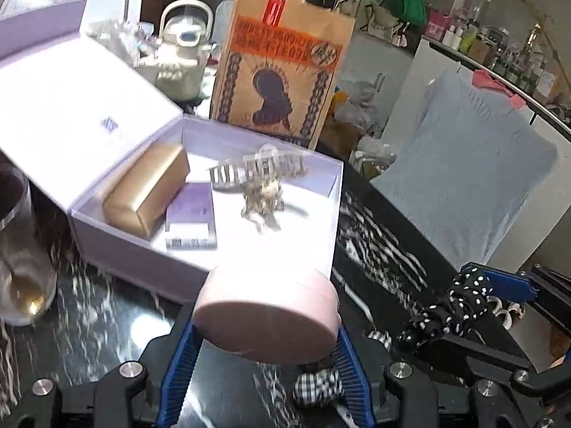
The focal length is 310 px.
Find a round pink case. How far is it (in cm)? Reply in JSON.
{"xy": [273, 313], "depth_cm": 8.5}
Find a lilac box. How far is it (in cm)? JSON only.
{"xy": [63, 108], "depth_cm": 25.6}
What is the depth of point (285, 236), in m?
0.335
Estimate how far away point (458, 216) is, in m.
0.748
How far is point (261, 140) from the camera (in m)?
0.378
